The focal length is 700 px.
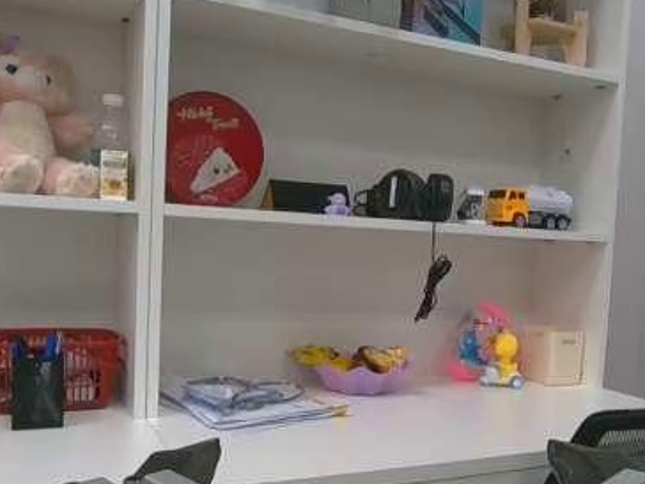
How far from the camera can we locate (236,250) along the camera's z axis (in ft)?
4.596

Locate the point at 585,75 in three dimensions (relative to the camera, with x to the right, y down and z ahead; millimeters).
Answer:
(552, -348, 1456)

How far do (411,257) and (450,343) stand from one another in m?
0.230

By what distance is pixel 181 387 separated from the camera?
46.08 inches

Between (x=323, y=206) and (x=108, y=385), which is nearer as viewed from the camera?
(x=108, y=385)

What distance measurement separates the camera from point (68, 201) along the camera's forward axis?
104.6 cm

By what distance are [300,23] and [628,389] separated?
138.3 centimetres

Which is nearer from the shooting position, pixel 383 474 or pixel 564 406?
pixel 383 474

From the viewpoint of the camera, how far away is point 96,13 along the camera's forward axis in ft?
4.024

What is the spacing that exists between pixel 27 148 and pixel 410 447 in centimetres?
74.3

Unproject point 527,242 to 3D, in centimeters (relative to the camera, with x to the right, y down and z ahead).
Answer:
(50.4, 0.2, 169.0)

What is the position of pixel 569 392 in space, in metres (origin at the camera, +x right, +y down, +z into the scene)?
(0.526, 0.321, 1.434)

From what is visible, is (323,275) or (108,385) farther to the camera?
(323,275)

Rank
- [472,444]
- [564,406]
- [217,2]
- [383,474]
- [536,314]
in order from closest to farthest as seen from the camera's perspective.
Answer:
[383,474] < [472,444] < [217,2] < [564,406] < [536,314]

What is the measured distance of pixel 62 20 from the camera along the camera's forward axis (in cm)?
126.2

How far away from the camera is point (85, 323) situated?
1.285m

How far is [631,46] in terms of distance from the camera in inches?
73.90

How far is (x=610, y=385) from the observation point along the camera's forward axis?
1871 mm

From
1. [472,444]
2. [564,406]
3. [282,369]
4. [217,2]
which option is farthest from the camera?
[282,369]

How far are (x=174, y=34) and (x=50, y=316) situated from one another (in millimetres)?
565

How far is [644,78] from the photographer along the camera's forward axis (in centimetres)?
190.2

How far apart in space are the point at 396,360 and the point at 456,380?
0.260 meters

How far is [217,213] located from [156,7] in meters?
0.324
